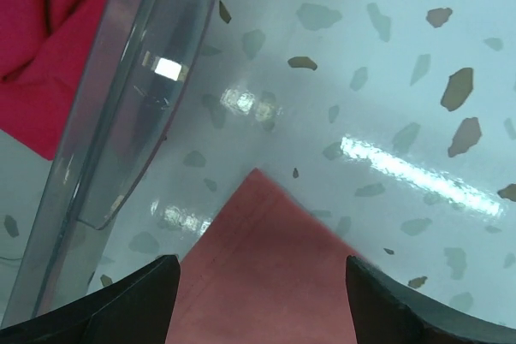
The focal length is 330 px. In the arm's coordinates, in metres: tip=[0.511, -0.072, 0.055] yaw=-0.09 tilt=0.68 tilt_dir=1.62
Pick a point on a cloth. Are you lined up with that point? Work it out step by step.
Cloth: pixel (261, 340)
Where the gripper would land, going straight down: (270, 241)
Error right in the picture ≈ -0.006 m
Error up in the picture ≈ -0.060 m
Picture right, in the arm's axes = (cos(yaw), sin(yaw)) = (cos(-0.09), sin(-0.09)) = (0.996, -0.090)
Picture up, in the arm's axes = (-sin(yaw), cos(yaw)) = (0.090, 0.996)
Move = error right × picture right + error up × picture up = -0.006 × (0.996, -0.090) + (-0.060) × (0.090, 0.996) = (-0.011, -0.059) m
Goal = tip + move = (0.511, -0.072) + (-0.011, -0.059) = (0.500, -0.131) m
Distance to move = √((-0.011)² + (-0.059)²) = 0.060 m
Lined up (within 0.02 m)? 0.060 ≥ 0.02, so no
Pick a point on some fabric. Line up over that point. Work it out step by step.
Fabric: pixel (46, 36)
Where the gripper would land, going straight down: (270, 241)
Error right in the picture ≈ -0.104 m
Error up in the picture ≈ 0.102 m
Picture right, in the arm's axes = (cos(yaw), sin(yaw)) = (cos(-0.09), sin(-0.09)) = (0.996, -0.090)
Picture up, in the arm's axes = (-sin(yaw), cos(yaw)) = (0.090, 0.996)
Move = error right × picture right + error up × picture up = -0.104 × (0.996, -0.090) + 0.102 × (0.090, 0.996) = (-0.094, 0.111) m
Goal = tip + move = (0.511, -0.072) + (-0.094, 0.111) = (0.417, 0.039) m
Distance to move = √((-0.094)² + 0.111²) = 0.145 m
Lined up to begin with (within 0.02 m)? 0.145 ≥ 0.02, so no
